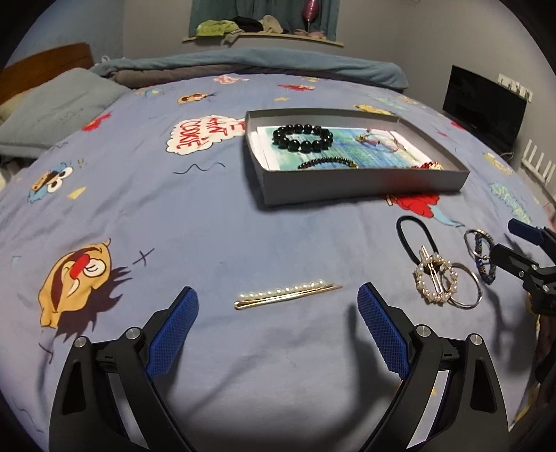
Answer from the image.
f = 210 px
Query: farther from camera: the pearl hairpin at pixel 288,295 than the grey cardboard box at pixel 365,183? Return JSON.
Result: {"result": false}
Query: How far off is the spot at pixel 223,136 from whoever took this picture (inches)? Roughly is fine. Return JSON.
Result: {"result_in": 11}
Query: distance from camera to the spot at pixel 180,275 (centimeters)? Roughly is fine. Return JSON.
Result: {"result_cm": 13}
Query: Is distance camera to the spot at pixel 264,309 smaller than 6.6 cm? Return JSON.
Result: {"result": false}
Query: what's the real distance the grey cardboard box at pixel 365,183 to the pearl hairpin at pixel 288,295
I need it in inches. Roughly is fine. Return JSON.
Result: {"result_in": 5}
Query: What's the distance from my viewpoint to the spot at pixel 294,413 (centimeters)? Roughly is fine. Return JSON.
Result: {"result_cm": 8}
